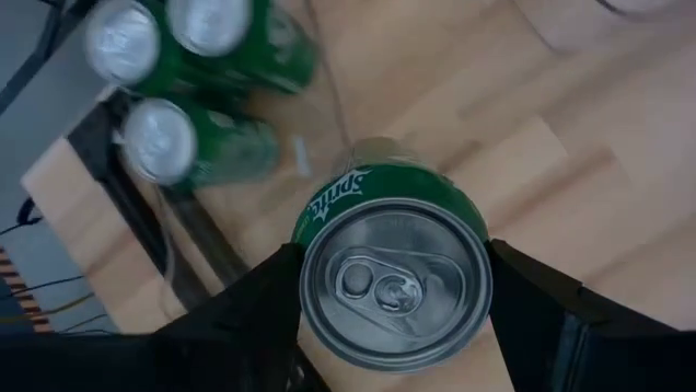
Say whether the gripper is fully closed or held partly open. Partly open
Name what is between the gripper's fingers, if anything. A green Sprite can
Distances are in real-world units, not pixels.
How far do you reckon the spot at pixel column 579, row 54 is from the spot at pixel column 590, row 263? About 0.174 m
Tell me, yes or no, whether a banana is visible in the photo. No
Measure the straight-line distance from the green can seen at column 394, row 280 to the spot at pixel column 308, row 154. About 0.257 m
How far away from the viewer does the green can seen at column 394, row 280 sit? About 0.097 m
The spot at pixel column 209, row 43 vs the spot at pixel column 579, row 54: is the first one farther from the camera? No
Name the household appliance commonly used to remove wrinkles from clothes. An iron
